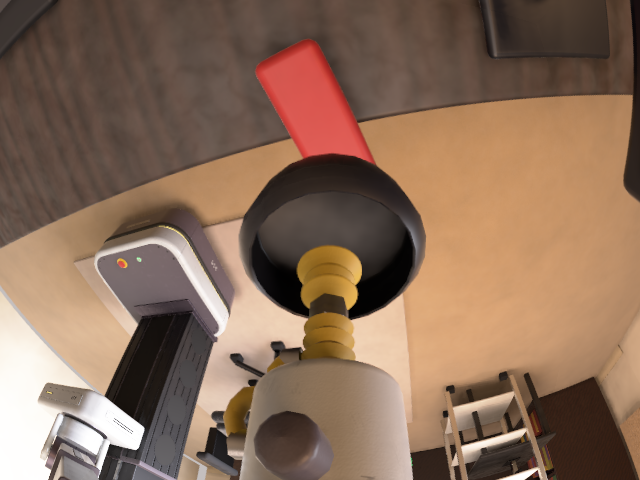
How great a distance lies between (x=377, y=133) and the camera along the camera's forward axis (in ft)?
3.465

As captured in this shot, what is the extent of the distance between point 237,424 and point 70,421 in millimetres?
984

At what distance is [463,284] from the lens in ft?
4.751

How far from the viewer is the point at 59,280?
5.066 feet

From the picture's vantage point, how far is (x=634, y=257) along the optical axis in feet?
4.384

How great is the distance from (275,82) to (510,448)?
7.899ft

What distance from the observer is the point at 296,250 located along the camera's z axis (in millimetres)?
148

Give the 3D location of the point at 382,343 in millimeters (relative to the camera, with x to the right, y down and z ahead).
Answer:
(345, 572, 1682)

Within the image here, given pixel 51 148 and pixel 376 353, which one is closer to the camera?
pixel 51 148

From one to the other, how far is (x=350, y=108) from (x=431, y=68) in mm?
95

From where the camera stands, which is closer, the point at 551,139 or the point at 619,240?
the point at 551,139

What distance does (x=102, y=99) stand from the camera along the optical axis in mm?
287

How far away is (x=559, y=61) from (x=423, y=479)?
373.8 centimetres

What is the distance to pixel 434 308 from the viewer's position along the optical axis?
1544mm

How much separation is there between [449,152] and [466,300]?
0.816 metres

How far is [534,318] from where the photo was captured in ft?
5.289

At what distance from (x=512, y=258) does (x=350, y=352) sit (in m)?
1.566

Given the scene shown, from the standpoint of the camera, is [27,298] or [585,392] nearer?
[27,298]

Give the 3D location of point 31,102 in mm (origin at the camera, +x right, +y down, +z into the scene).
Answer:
(-388, -185, 276)

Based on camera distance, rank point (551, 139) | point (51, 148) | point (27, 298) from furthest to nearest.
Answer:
point (27, 298) → point (551, 139) → point (51, 148)

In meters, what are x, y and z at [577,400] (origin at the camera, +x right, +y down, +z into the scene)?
(2.472, 1.541, 2.089)

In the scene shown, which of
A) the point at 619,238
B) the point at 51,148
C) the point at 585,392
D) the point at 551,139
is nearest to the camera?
the point at 51,148

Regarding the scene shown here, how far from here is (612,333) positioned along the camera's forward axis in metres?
1.784
